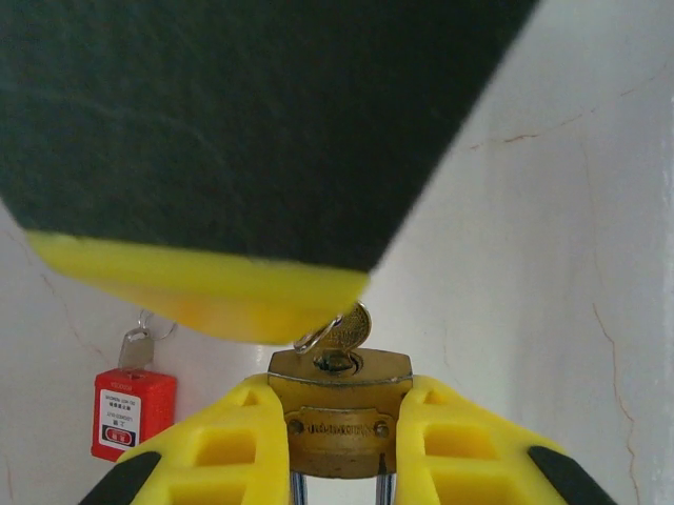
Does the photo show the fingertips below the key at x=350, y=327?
Yes.
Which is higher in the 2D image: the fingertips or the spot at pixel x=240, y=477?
The fingertips.
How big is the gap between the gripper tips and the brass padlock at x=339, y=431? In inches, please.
0.5 inches.
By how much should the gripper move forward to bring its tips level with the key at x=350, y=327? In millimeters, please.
6 millimeters.
